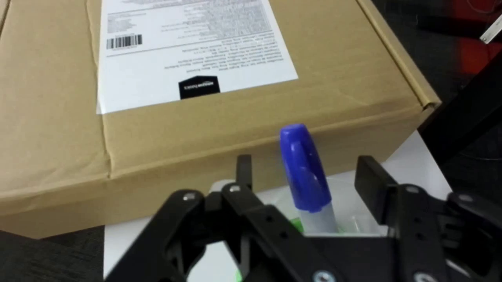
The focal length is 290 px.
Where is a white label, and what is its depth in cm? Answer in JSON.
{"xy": [188, 50], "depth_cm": 21.1}
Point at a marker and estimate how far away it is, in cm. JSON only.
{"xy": [308, 172], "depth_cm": 15.2}
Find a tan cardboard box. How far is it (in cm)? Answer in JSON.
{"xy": [196, 129], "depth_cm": 17.7}
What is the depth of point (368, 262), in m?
0.086
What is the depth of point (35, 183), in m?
0.160
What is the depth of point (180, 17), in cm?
23.0
